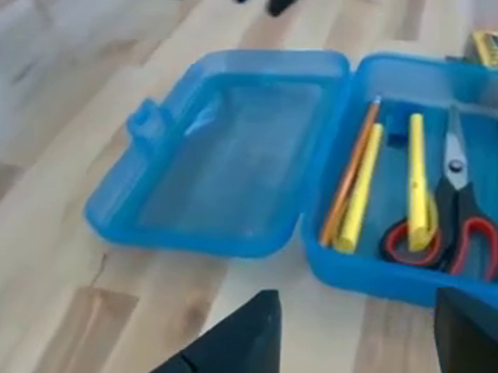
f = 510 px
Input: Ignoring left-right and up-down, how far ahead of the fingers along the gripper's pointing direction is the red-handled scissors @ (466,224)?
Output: 0.219 m
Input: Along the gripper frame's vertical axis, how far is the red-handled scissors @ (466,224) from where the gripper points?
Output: Down 0.059 m
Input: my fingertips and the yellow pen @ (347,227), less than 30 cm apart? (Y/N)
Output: Y
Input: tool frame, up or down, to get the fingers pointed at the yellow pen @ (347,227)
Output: Down
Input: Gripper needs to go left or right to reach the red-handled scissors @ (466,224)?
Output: Right
